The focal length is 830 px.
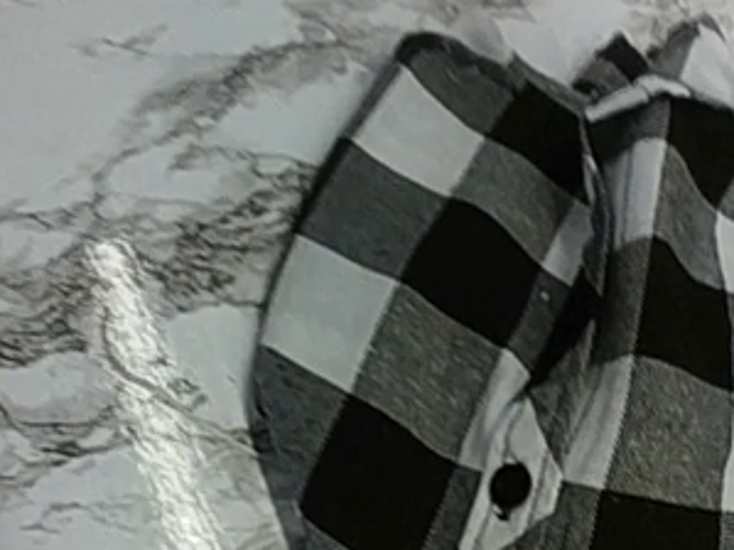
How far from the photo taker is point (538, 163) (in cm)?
30.2

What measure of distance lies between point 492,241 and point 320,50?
0.360 ft

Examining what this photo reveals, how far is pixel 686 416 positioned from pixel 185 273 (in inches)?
6.53

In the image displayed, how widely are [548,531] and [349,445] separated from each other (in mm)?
63

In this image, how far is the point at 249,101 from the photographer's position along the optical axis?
0.302 metres

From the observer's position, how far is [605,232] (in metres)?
0.256

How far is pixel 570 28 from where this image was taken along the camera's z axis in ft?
1.218

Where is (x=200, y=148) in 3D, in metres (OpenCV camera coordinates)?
(-0.060, -0.045, 0.290)

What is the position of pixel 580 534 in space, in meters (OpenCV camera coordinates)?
(0.057, 0.071, 0.213)

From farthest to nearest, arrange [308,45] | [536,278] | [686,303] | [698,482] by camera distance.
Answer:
[308,45]
[536,278]
[686,303]
[698,482]

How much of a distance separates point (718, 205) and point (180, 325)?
0.191 meters

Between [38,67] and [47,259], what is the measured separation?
0.073 metres

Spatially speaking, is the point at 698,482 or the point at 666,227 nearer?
the point at 698,482

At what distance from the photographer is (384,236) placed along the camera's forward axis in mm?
272

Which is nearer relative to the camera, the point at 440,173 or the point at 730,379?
the point at 730,379

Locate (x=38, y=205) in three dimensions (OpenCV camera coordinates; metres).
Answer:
(-0.111, -0.023, 0.265)

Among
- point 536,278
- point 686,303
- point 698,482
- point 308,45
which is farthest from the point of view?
point 308,45

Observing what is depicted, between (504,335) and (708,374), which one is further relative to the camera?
(504,335)

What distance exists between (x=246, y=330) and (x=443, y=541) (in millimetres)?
96

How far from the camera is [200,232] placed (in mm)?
281

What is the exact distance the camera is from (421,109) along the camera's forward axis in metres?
0.301

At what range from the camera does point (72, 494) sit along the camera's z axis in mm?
241

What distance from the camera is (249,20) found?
12.34 inches
